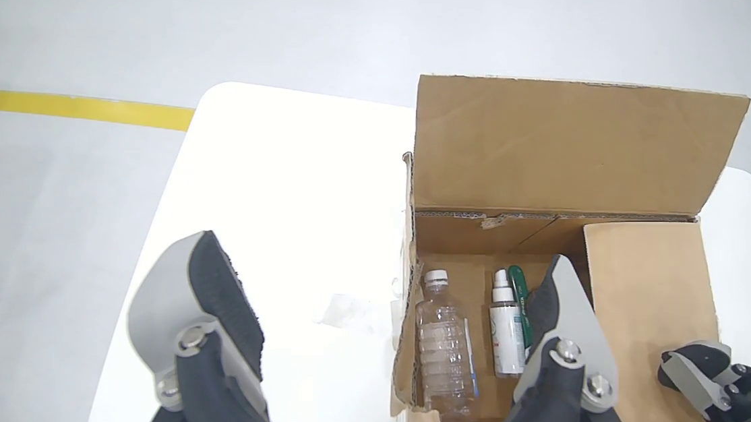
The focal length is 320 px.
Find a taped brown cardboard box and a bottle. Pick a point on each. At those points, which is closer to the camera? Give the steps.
Taped brown cardboard box: at (523, 171), depth ≈ 29.8 cm
Bottle: at (505, 317), depth ≈ 41.5 cm
Compare the depths: 29.8 < 41.5
Answer: taped brown cardboard box
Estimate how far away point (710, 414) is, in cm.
23.5
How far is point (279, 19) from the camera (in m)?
1.325
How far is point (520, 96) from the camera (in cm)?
25.9
